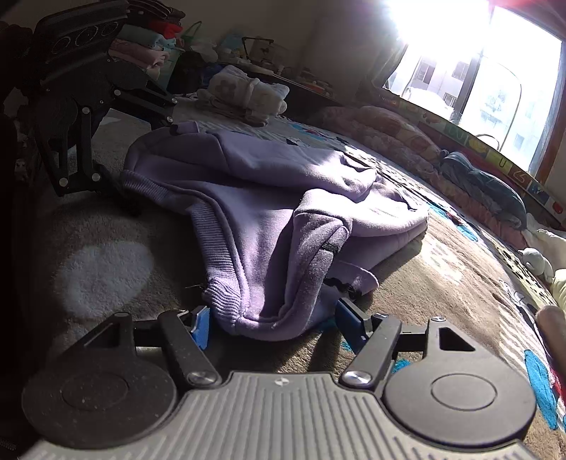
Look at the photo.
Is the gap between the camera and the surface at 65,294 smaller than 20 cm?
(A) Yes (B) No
(A)
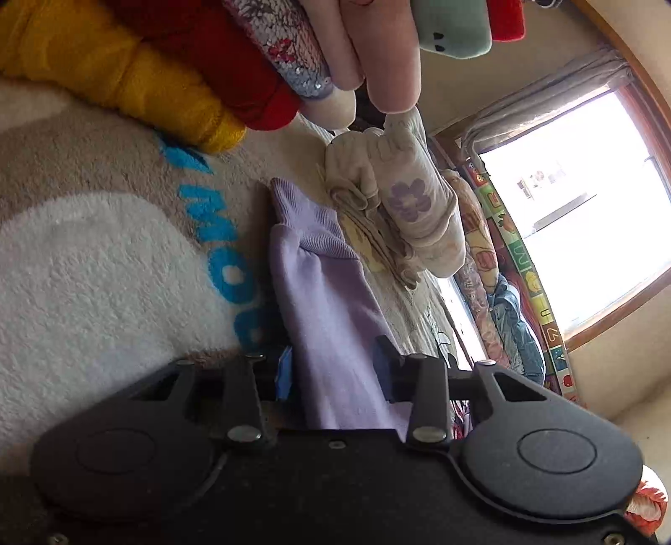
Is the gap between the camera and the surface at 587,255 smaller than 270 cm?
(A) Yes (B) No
(A)
